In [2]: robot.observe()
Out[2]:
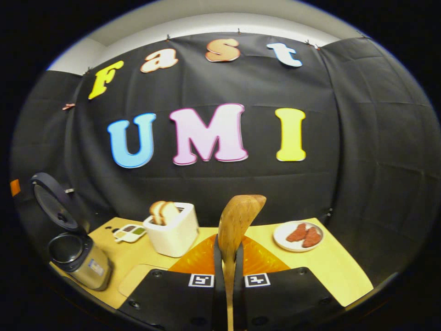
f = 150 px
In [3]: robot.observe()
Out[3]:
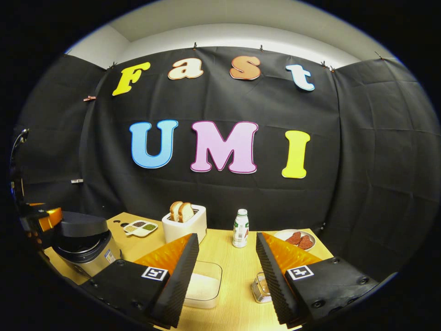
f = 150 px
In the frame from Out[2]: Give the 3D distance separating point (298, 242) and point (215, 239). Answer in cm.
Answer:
49.9 centimetres.
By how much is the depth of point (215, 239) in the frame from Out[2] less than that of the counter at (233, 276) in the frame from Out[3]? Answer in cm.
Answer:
24.8 centimetres.
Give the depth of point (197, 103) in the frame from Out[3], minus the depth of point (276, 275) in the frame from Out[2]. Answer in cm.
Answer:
74.4 centimetres.
